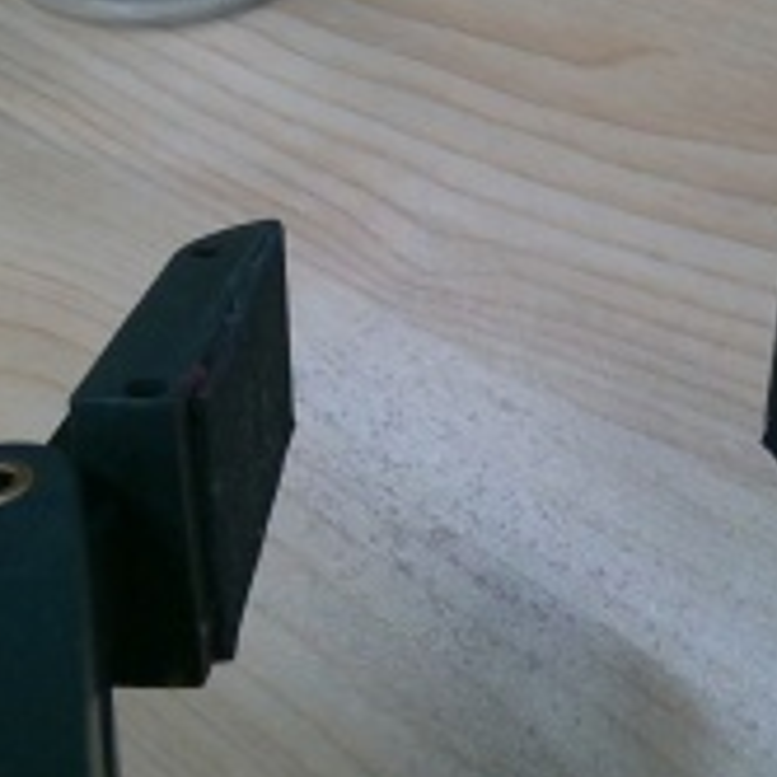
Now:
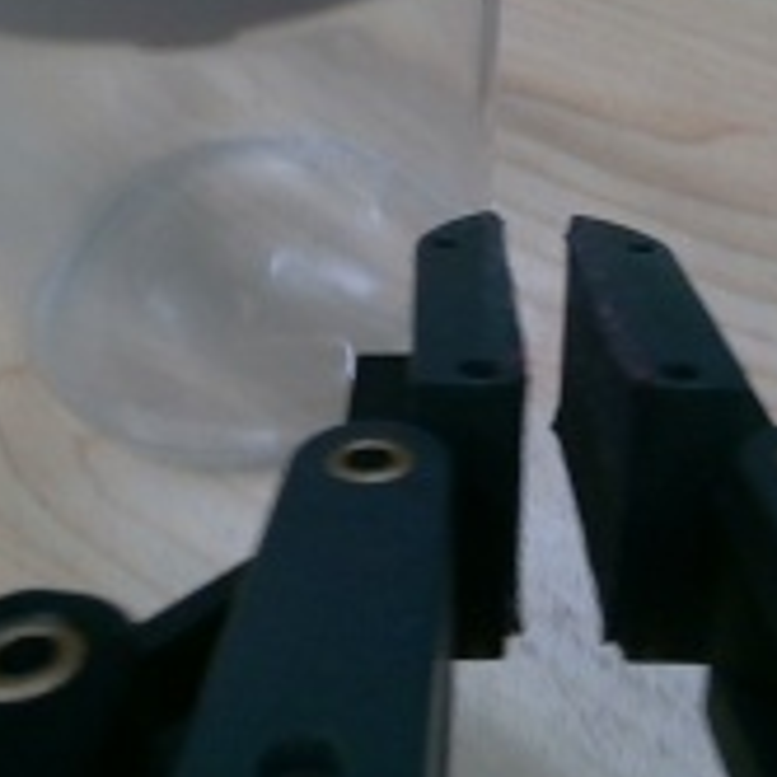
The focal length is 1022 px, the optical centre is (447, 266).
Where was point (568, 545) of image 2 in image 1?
[450, 466]
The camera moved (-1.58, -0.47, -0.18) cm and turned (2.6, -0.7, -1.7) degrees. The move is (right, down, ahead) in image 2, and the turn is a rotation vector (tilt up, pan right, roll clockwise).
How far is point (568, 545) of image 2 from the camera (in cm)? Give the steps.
In image 1: (450, 466)
Lens distortion: small
Without the rotation = (450, 466) rotated by (-2.6, 0.7, 1.7) degrees = (456, 515)
Disparity in x = 456 - 568 = -112 px
Pixels from centre = 456 - 447 = 9 px
Depth = (focal length * move right - pixels from centre * move ahead) / disparity = (1022 * (-1.58) - 9 * (-0.18)) / (-112) = (-1614.76 - (-1.62)) / (-112) = -1613.14 / (-112) = 14.4 cm
